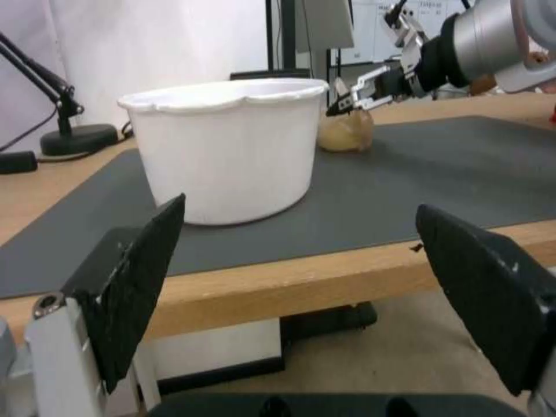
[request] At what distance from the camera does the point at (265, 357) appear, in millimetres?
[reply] Approximately 1112 millimetres.
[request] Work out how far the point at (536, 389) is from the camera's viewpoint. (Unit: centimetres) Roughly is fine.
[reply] It's 7 centimetres away.
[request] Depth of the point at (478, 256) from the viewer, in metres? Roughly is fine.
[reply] 0.09 metres from the camera.
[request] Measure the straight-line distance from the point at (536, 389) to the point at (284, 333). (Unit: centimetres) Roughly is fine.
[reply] approx 118 centimetres
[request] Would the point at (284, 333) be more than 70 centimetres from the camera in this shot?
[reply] yes
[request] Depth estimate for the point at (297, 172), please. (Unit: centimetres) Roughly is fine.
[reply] 30 centimetres, roughly.
